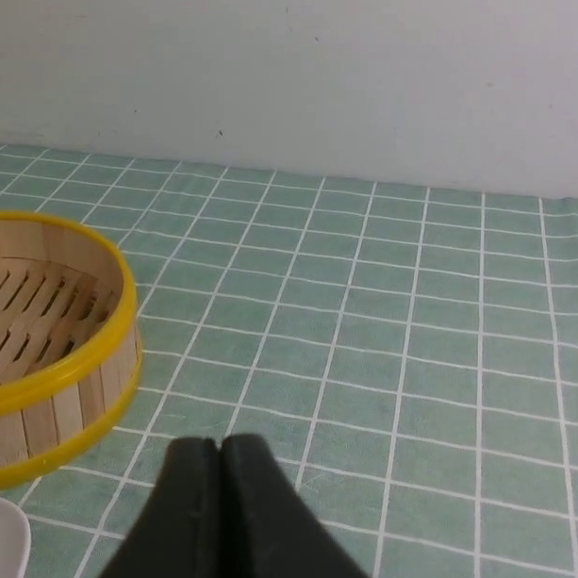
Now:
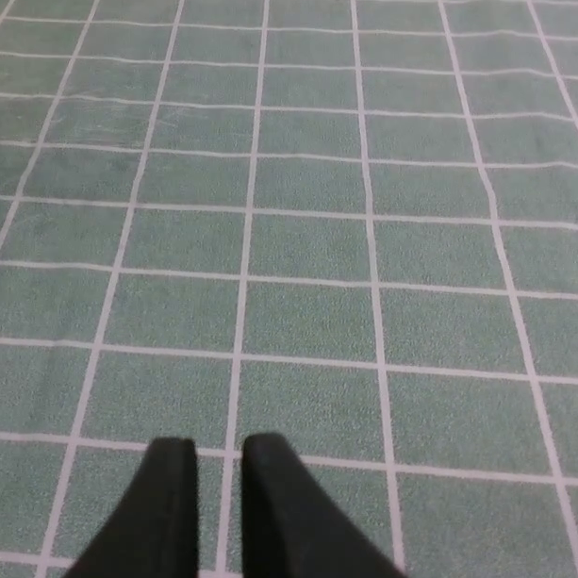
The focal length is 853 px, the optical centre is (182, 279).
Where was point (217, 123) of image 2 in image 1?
[352, 492]
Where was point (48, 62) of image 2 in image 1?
[218, 408]
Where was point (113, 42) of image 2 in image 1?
[271, 393]
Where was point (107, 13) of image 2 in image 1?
[268, 361]
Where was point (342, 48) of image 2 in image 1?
[466, 424]
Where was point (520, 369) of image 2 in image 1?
out of view
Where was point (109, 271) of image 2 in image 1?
out of view
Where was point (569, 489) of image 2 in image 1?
out of view
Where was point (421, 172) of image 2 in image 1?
[526, 573]
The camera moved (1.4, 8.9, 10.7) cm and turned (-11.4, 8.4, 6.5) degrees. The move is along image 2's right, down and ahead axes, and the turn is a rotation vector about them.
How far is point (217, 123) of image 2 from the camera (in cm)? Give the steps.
In image 1: (352, 492)
Lens distortion: small
Corrected for the turn = (352, 492) rotated by (11.4, -8.4, -6.5) degrees = (234, 303)
Disparity in y = 303 − 123 = 180 px
Pixels from centre = 303 − 279 = 24 px
Depth = (focal length × move down − pixels from centre × move ahead) / disparity = (853 × 8.9 − 24 × 10.7) / 180 = (7591.7 − 256.8) / 180 = 7334.9 / 180 = 40.7 cm
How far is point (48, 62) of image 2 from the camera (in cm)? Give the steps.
In image 1: (218, 408)
Lens distortion: small
Corrected for the turn = (218, 408) rotated by (11.4, -8.4, -6.5) degrees = (97, 240)
Disparity in y = 240 − 62 = 178 px
Pixels from centre = 240 − 279 = -39 px
Depth = (focal length × move down − pixels from centre × move ahead) / disparity = (853 × 8.9 − (-39) × 10.7) / 178 = (7591.7 − (-417.3)) / 178 = 8009 / 178 = 45.0 cm
